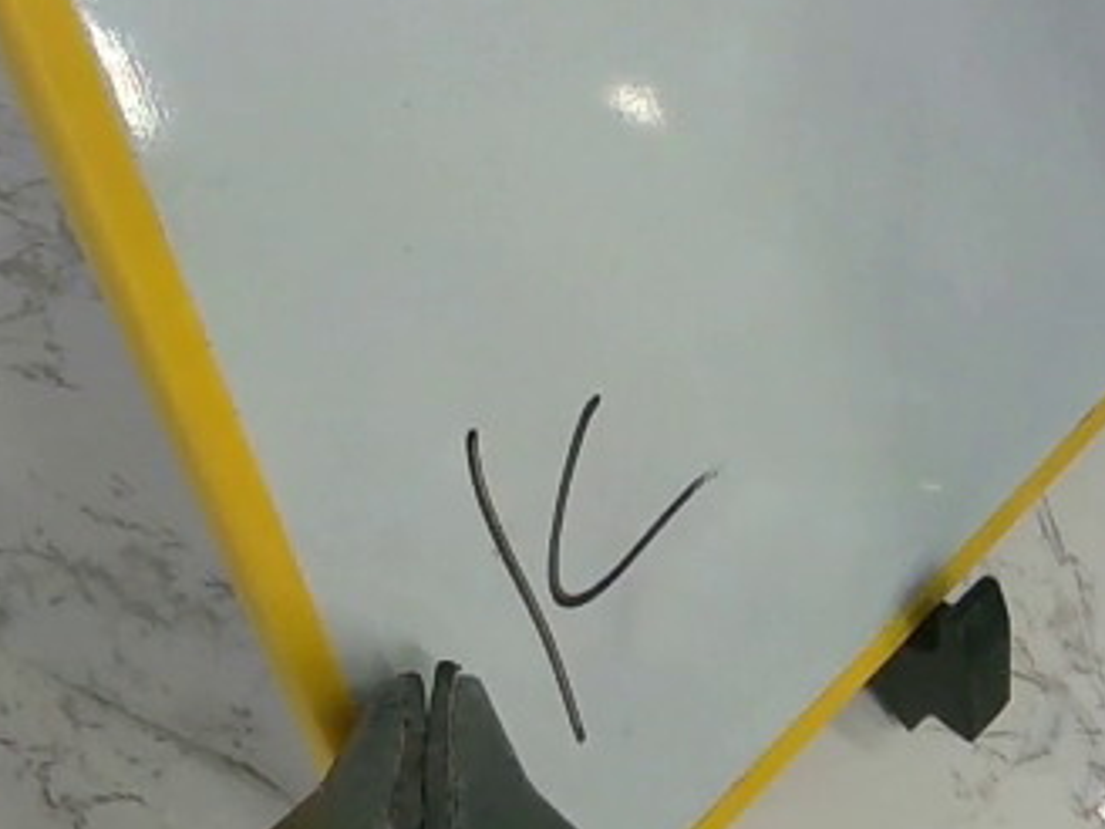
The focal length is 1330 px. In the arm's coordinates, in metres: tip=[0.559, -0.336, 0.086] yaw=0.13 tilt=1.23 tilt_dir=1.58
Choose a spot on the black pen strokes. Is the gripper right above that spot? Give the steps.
Black pen strokes: pixel (560, 594)
Going straight down, the gripper lands at: (292, 796)
Error right in the image ≈ 0.018 m
Error up in the image ≈ 0.016 m
Image right, in the arm's axes = (cos(yaw), sin(yaw)) = (cos(0.13), sin(0.13)) = (0.992, 0.130)
Image up, in the arm's axes = (-sin(yaw), cos(yaw)) = (-0.130, 0.992)
Move = error right × image right + error up × image up = 0.018 × (0.992, 0.130) + 0.016 × (-0.130, 0.992) = (0.016, 0.018) m
New position = tip + move = (0.559, -0.336) + (0.016, 0.018) = (0.575, -0.318) m
Length of the move = √(0.016² + 0.018²) = 0.024 m
Lined up (within 0.02 m)? 0.024 ≥ 0.02, so no
